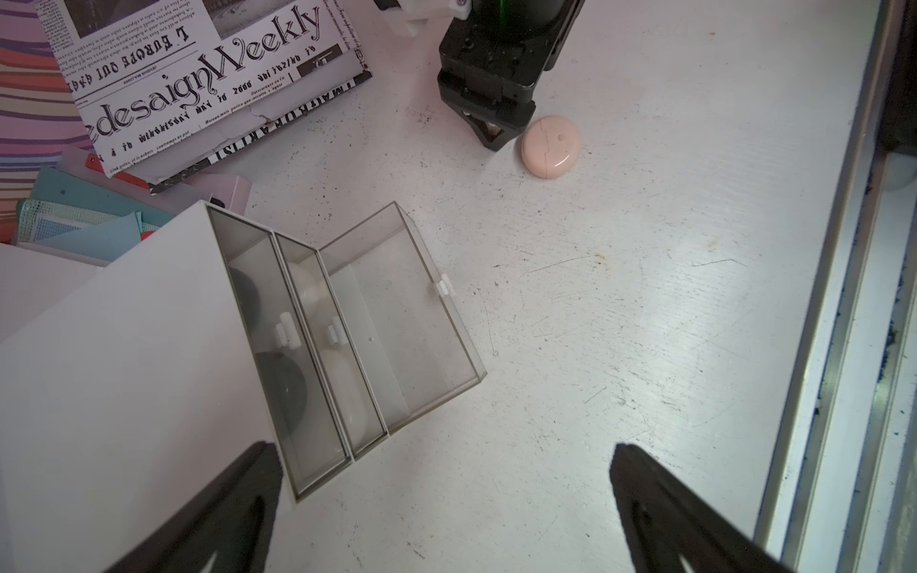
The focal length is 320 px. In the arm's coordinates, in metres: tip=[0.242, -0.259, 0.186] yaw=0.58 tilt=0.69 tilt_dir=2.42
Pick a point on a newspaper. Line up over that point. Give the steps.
Newspaper: pixel (164, 64)
Where the gripper would land: (505, 389)
Offset right in the picture: about -0.296 m
Offset up in the picture: about 0.272 m
Picture right, in the arm's axes = (cos(yaw), sin(yaw)) = (cos(0.58), sin(0.58)) = (0.836, 0.548)
Picture up, in the arm's axes = (-sin(yaw), cos(yaw)) = (-0.548, 0.836)
Move = offset right * picture right + offset up * picture up = -0.296 * (0.836, 0.548) + 0.272 * (-0.548, 0.836) = (-0.397, 0.065) m
New position = tip + move = (0.242, -0.259) + (-0.397, 0.065) = (-0.155, -0.194) m
Distance to move = sqrt((-0.397)^2 + 0.065^2) = 0.402 m
Lined up already (within 0.02 m)? 0.402 >= 0.02, so no
